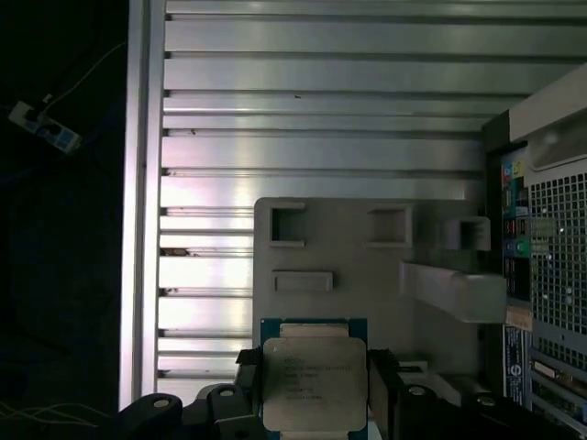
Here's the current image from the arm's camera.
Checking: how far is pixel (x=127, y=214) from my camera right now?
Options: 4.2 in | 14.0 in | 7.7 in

14.0 in

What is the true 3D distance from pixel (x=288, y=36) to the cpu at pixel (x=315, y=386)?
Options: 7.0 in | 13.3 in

13.3 in

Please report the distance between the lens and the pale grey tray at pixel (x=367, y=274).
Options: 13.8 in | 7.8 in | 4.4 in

13.8 in

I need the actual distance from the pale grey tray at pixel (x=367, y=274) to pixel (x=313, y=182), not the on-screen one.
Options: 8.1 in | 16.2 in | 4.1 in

4.1 in

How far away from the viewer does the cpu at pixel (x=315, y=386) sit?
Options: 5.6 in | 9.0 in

5.6 in

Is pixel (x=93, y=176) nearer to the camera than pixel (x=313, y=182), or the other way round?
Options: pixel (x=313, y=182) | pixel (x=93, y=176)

pixel (x=313, y=182)

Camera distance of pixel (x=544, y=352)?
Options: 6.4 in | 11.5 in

11.5 in

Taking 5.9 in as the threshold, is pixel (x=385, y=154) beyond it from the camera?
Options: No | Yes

Yes

